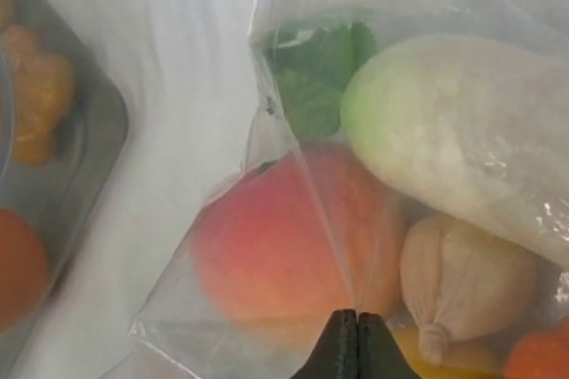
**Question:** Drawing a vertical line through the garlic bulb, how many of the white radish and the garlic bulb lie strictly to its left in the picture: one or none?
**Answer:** None

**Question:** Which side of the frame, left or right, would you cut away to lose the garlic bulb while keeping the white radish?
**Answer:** Left

